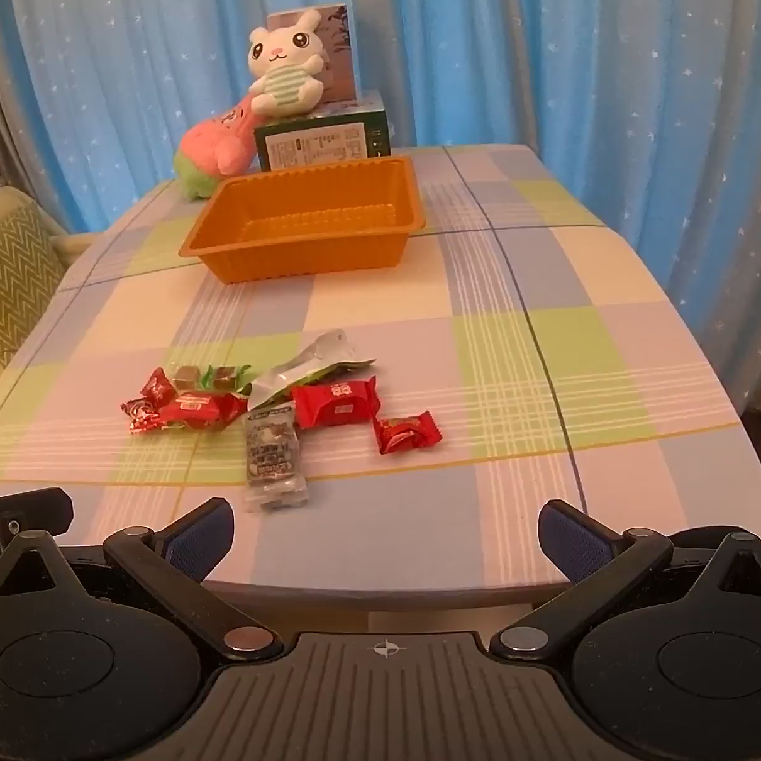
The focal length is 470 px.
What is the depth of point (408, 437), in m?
0.334
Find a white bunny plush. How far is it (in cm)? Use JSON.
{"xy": [287, 56], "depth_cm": 57.7}
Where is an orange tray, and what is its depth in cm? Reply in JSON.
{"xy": [349, 215], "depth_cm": 61.9}
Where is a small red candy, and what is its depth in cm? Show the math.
Location: (346, 402)
Endpoints: (296, 408), (378, 398)
Apparent span = sqrt((378 - 296)**2 + (408 - 398)**2) = 83 px
Physical span ~ 6.3 cm
Distance from the camera = focal length * physical span / apparent span = 470 * 6.3 / 83 = 35.7 cm
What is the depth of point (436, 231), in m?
0.577
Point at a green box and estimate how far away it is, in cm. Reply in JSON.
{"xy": [349, 129], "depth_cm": 63.2}
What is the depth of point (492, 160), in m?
0.767
